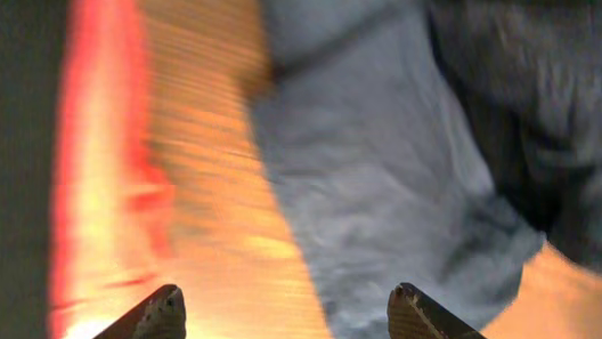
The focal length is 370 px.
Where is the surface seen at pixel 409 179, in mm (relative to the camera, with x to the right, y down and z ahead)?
(87, 8, 301)

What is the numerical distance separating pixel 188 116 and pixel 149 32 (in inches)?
2.21

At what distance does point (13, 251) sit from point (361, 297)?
22.1 cm

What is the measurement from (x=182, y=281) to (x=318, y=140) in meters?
0.131

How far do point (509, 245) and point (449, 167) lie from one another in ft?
0.308

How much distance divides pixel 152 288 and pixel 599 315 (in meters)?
0.443

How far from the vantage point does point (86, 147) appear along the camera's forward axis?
0.635 feet

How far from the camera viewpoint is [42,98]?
18.2cm

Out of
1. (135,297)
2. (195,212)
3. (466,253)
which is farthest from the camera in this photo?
(466,253)

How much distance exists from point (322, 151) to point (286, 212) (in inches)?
2.03

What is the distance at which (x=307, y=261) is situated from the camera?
0.861ft

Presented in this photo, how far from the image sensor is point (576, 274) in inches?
14.93

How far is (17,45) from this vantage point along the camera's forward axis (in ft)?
0.568

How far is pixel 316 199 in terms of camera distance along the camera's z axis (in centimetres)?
26.7

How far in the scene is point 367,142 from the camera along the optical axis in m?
0.285

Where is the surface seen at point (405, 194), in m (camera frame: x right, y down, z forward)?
(0.083, 0.020, 0.299)

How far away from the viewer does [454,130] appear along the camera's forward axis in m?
0.319

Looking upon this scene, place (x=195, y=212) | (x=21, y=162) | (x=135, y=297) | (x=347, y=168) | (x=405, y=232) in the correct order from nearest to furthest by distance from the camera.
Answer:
(x=21, y=162)
(x=135, y=297)
(x=195, y=212)
(x=347, y=168)
(x=405, y=232)

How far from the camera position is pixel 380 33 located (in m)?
0.292

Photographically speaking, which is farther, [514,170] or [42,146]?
[514,170]

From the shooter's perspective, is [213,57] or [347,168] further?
[347,168]

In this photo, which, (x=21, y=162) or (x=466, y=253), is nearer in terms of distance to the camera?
(x=21, y=162)

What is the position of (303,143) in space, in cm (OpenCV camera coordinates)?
(0.2, -1.9, 26.4)
